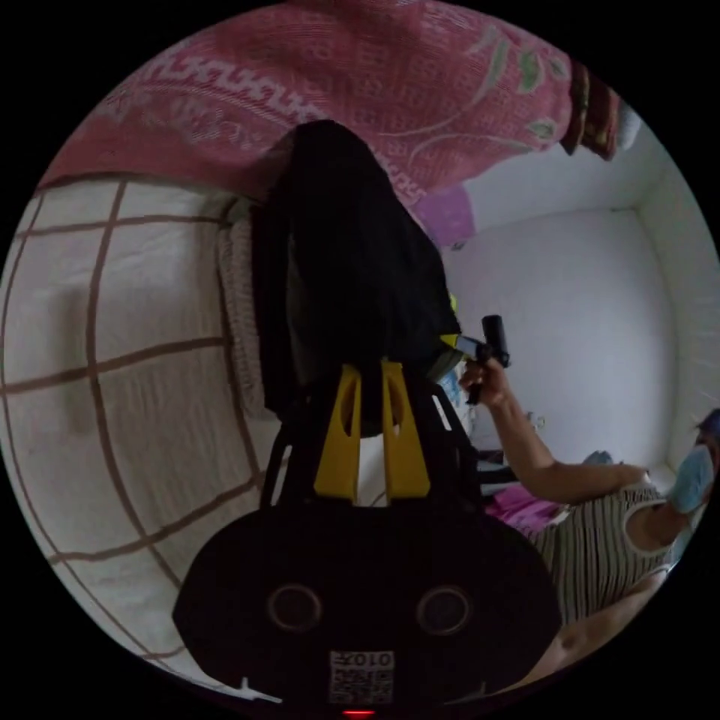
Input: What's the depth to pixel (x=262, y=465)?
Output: The z-distance from the camera to pixel (x=262, y=465) is 9.3in.
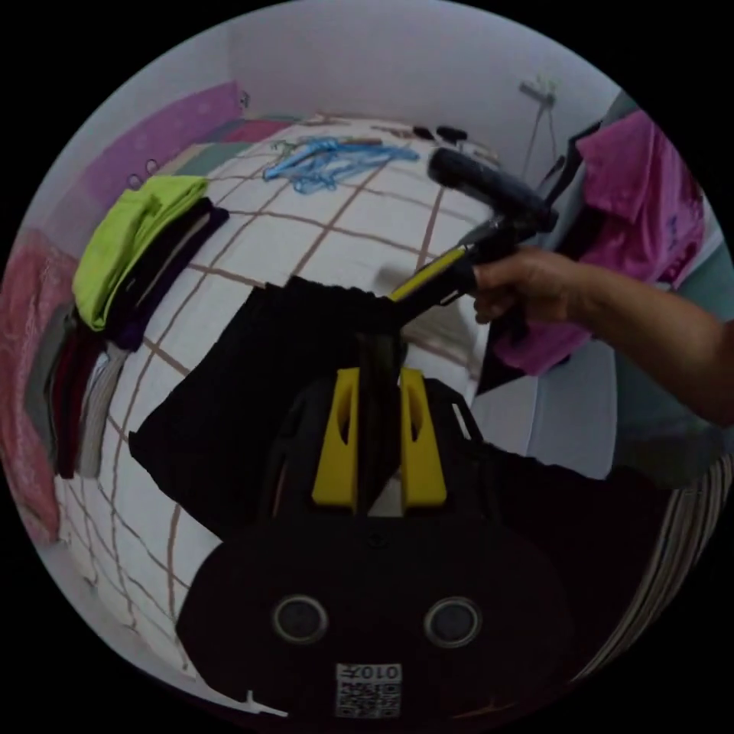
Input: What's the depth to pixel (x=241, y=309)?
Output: The z-distance from the camera to pixel (x=241, y=309) is 11.6in.
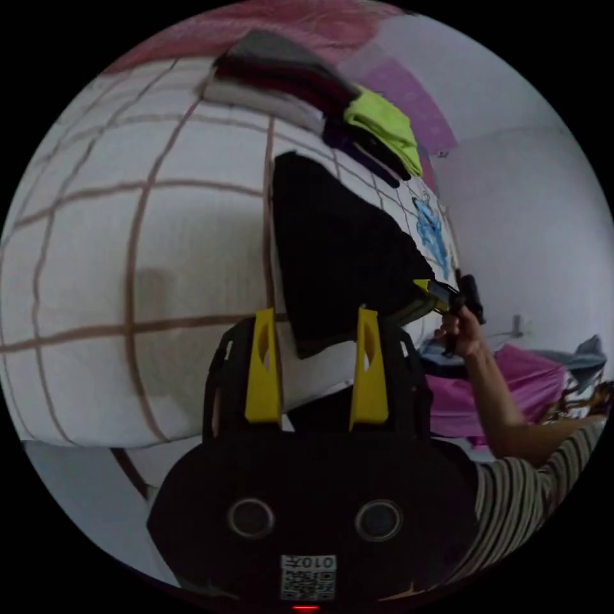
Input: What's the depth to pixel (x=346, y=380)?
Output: The z-distance from the camera to pixel (x=346, y=380) is 13.9in.
